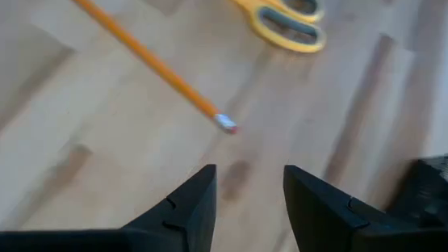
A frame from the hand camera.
Operator: tool tip to the pencil at <173, 78>, in tool frame
I need it in centimetres.
Robot: left 5.6 cm, up 2.1 cm and forward 11.4 cm
